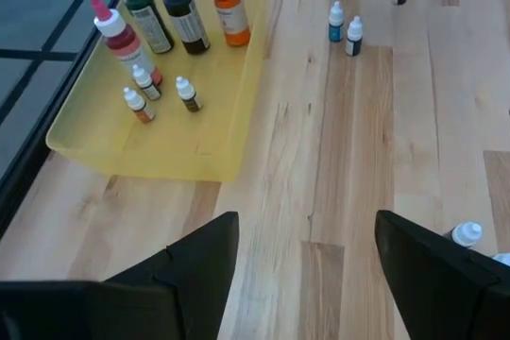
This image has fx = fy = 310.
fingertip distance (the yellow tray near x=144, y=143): 0.307m
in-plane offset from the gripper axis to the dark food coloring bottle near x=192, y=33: 0.124m left; 0.090m up
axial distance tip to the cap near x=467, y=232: 0.109m
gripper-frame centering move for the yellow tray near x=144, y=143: 0.172m left; 0.034m down
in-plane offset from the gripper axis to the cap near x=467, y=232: 0.133m right; 0.068m down
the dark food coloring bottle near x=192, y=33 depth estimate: 0.383m
